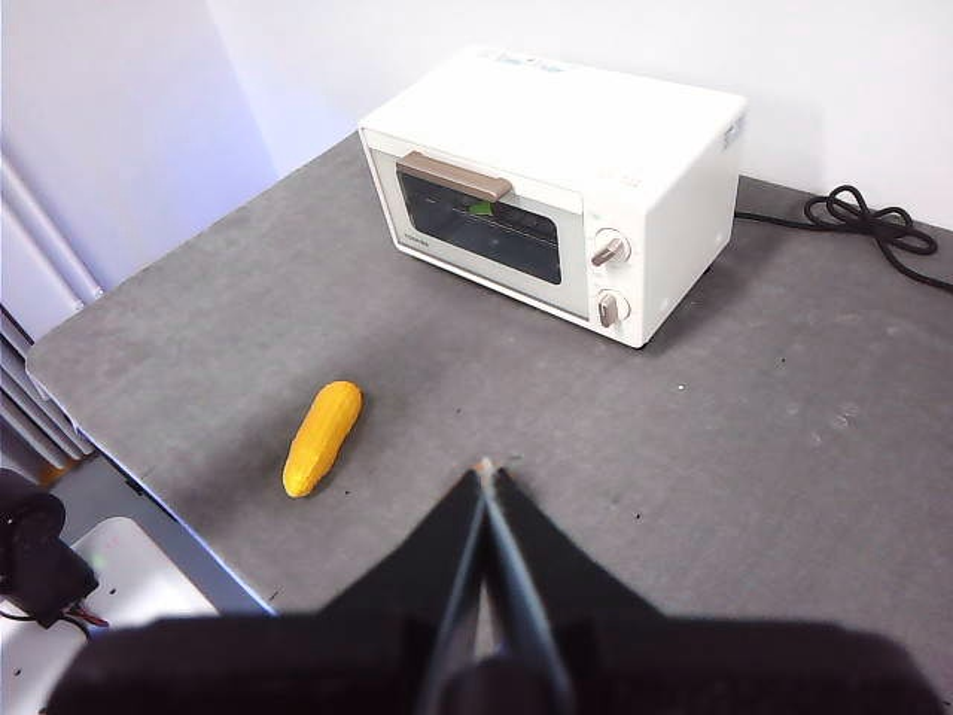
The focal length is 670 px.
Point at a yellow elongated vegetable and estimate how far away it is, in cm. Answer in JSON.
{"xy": [335, 408], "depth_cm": 68.2}
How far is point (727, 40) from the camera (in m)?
0.793
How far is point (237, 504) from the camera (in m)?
0.665
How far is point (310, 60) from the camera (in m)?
1.329
